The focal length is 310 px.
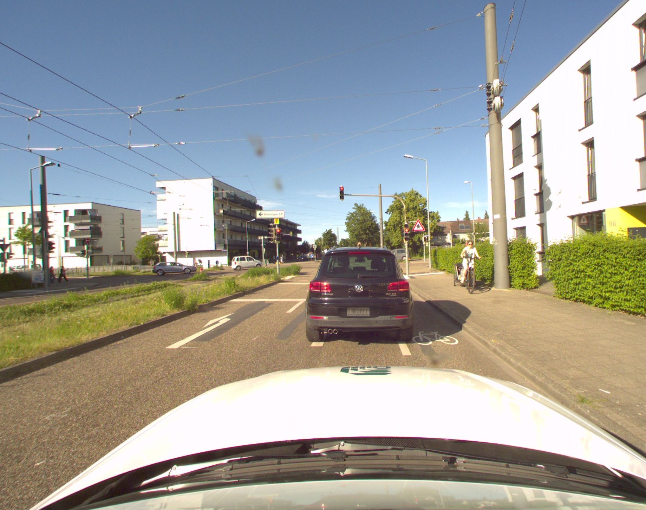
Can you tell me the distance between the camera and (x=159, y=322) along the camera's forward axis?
735 cm

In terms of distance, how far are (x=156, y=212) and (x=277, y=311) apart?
6140 centimetres

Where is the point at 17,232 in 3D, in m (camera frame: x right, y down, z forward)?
(-47.49, -3.61, 55.11)

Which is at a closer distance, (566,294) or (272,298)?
(566,294)

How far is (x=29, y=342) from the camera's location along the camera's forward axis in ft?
18.6

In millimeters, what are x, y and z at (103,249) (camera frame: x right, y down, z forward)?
(-43112, -1086, 67594)

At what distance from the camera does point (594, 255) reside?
242 inches

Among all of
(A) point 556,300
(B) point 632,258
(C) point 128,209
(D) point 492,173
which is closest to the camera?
(B) point 632,258

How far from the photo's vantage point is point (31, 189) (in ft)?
80.2

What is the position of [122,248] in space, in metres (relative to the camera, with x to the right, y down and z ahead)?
(-42.35, -1.40, 72.45)

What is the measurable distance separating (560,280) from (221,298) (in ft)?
32.7

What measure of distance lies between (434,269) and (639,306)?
16320mm

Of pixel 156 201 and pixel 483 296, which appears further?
pixel 156 201

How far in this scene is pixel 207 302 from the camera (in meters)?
9.55

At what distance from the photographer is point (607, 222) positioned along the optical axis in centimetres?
959

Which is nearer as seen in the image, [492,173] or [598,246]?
[598,246]

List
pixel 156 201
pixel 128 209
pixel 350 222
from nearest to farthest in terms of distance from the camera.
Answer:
1. pixel 156 201
2. pixel 350 222
3. pixel 128 209

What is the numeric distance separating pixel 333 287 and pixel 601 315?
5422 mm

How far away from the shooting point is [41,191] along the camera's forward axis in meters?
27.0

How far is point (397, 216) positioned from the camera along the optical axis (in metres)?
48.0

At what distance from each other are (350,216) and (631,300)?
63.5 meters

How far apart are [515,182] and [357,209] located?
171ft

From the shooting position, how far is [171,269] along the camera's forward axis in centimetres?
3584
